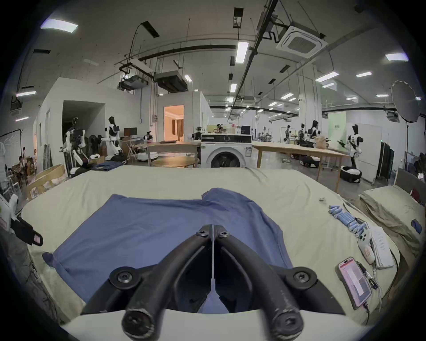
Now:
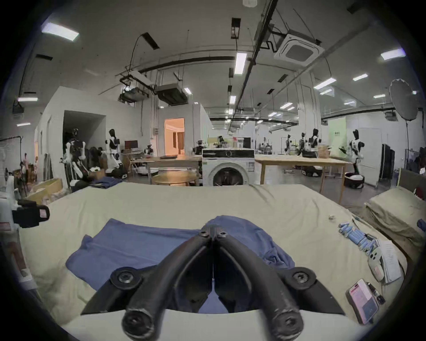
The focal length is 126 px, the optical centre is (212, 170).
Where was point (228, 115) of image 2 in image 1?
[228, 103]
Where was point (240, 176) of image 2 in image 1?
[237, 161]
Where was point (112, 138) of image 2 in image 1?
[111, 126]
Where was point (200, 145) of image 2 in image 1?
[199, 131]
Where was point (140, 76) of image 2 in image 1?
[140, 63]
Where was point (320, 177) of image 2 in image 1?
[317, 168]
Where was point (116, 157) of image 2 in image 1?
[116, 143]
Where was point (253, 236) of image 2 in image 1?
[244, 206]
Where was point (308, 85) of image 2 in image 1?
[310, 77]
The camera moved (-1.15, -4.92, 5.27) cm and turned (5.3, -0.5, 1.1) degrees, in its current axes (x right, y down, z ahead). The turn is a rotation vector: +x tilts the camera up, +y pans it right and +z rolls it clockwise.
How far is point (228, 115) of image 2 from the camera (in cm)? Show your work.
Same point in image 1: (228, 103)
Lens distortion: too large to triangulate
Estimated depth: about 861.7 cm
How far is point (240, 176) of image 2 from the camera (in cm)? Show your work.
Same point in image 1: (237, 161)
Lens distortion: small
Without the rotation = (237, 161) rotated by (-5.3, 0.5, -1.1) degrees = (238, 172)
Disparity in y = 172 - 176 = -4 px, too small to triangulate
Estimated depth: about 143.0 cm
